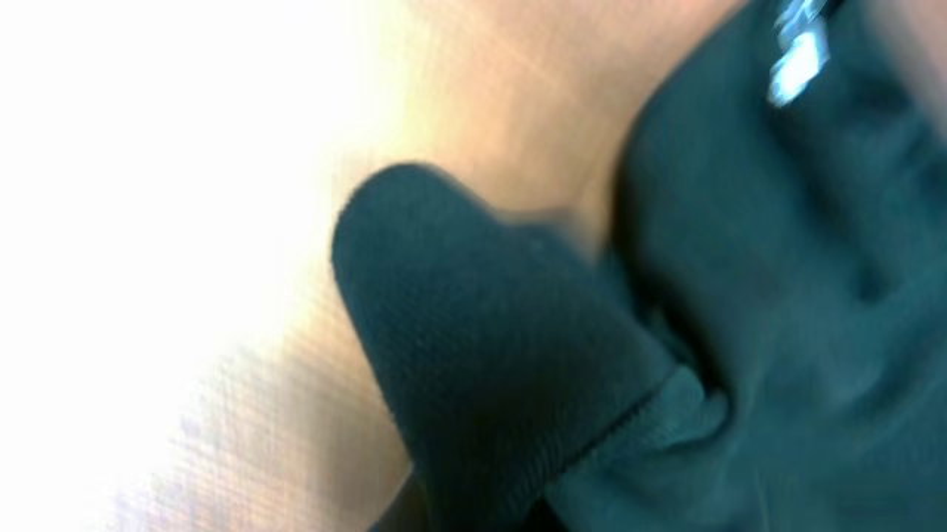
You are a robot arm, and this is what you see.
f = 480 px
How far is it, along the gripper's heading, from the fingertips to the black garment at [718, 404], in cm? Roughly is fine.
7
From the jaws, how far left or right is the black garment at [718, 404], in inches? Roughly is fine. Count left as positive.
-4
